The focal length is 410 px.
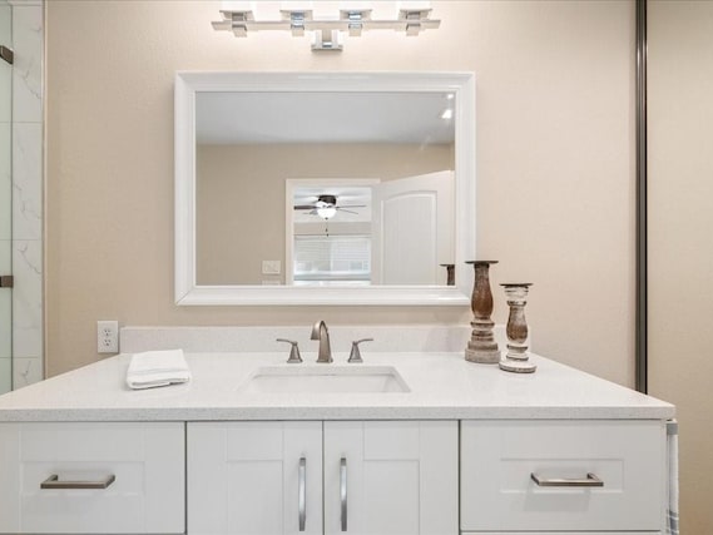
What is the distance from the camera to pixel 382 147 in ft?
4.92

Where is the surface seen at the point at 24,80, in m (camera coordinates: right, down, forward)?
(-1.21, -0.68, 1.43)

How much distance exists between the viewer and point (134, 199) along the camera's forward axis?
1.47 metres

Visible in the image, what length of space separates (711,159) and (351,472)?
4.47ft

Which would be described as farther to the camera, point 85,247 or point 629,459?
point 85,247

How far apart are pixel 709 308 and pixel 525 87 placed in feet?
3.12

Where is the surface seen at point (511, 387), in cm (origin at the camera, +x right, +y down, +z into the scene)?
(40, 31, 107)

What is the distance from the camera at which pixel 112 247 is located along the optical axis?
1465 mm

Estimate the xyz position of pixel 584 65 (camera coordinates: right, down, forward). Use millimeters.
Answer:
(854, -758, 1565)

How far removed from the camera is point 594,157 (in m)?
1.56

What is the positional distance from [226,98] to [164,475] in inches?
49.0

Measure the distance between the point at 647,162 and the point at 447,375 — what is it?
3.64 feet

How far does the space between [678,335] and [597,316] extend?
0.24 metres

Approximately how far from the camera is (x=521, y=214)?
5.08ft

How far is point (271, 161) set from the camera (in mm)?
1481

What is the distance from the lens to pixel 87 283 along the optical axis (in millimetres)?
1460

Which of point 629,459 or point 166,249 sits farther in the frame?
point 166,249

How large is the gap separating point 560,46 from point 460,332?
1137mm

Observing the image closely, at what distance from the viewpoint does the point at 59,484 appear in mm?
851

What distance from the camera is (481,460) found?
0.92 metres

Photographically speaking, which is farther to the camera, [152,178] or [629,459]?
[152,178]
